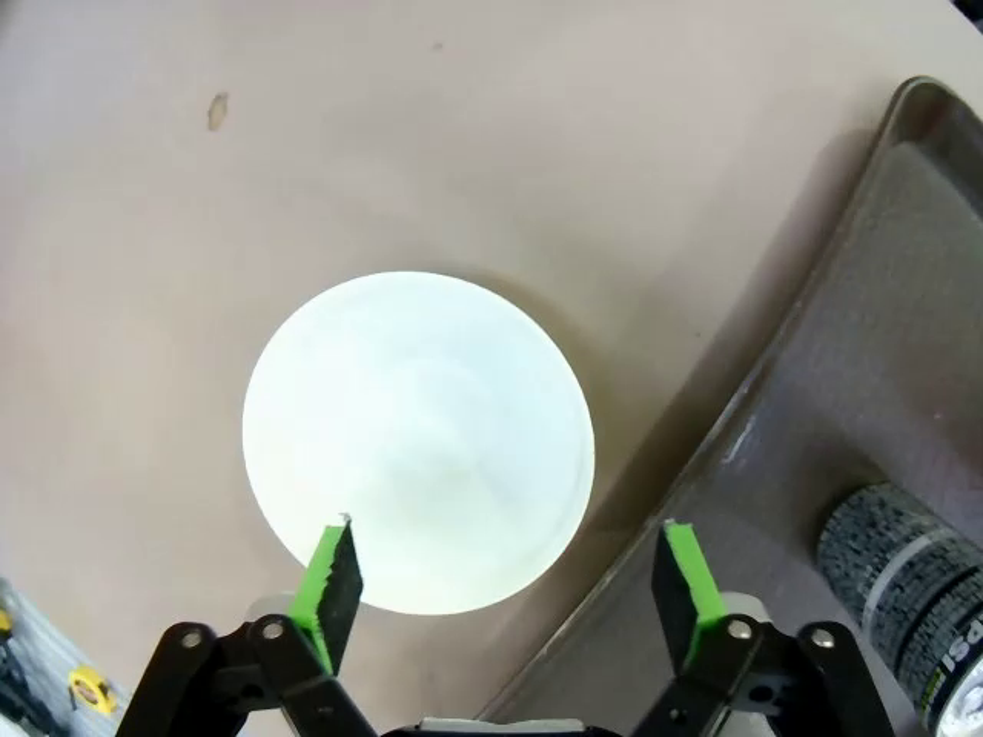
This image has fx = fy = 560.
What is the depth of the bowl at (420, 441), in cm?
17.1
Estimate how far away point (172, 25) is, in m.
0.191
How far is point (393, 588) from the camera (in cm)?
17.3
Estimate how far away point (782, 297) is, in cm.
19.2
